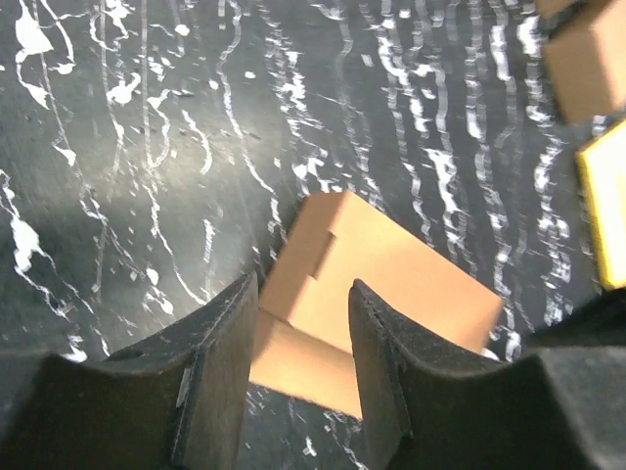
Work out how far the gripper fingertips are from the box located at (585, 58).
=> 422 mm
